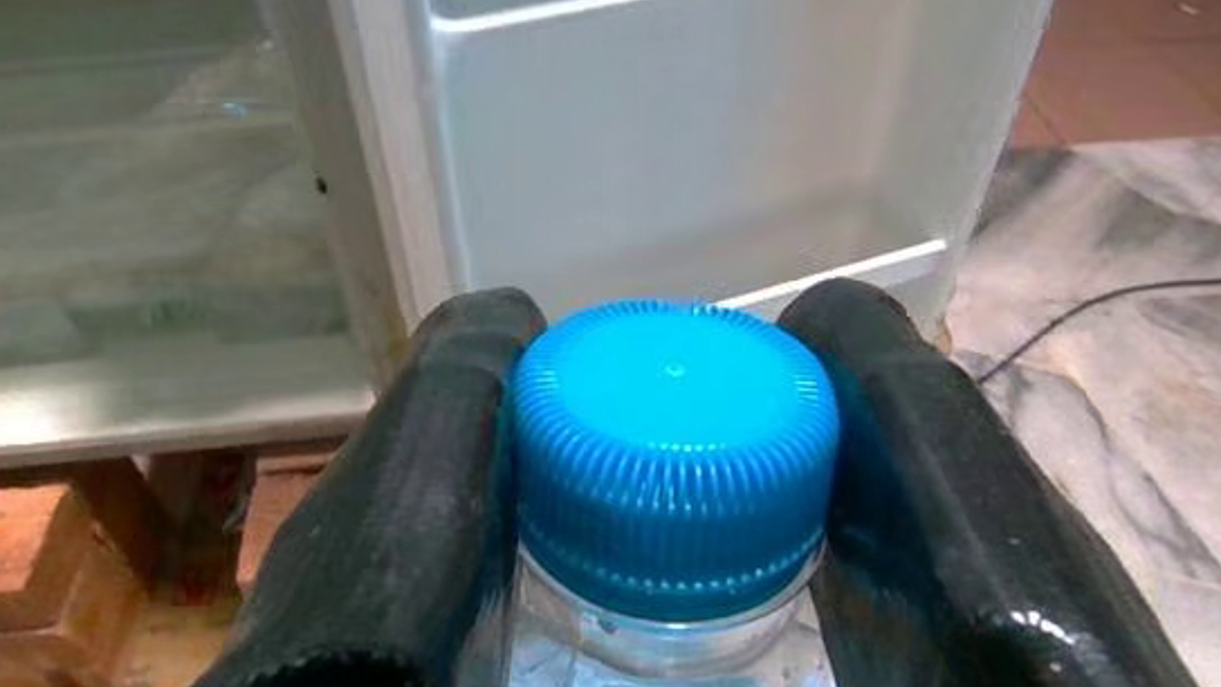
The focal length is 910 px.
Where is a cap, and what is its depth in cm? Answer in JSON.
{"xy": [674, 441], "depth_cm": 7.0}
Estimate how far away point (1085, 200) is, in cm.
122.0
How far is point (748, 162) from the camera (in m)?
0.565
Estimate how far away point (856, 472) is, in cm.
7.3
